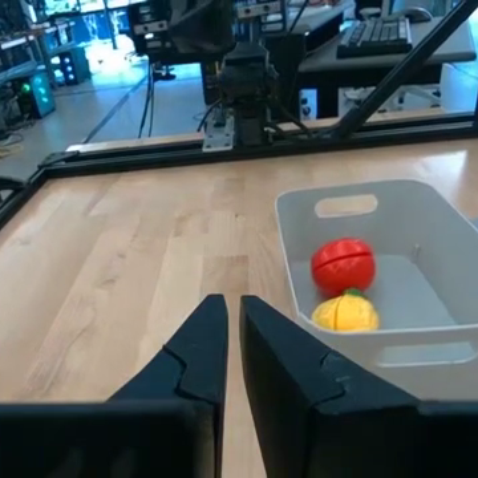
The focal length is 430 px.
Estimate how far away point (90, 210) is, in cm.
62.1
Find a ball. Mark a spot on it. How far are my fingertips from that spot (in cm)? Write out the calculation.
Where the fingertips would meet: at (235, 318), depth: about 11.0 cm
Ball: at (341, 260), depth: about 36.3 cm
Ahead = object depth - fingertip depth = 36.3 - 11.0 = 25.3 cm
Right of the fingertips: about 11.3 cm
Down from the fingertips: about -0.4 cm
Straight-line distance = sqrt(ahead^2 + right^2 + down^2) = sqrt(25.3^2 + 11.3^2 + (-0.4)^2) = 27.7 cm
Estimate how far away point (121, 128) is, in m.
3.417
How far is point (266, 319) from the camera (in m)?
0.090
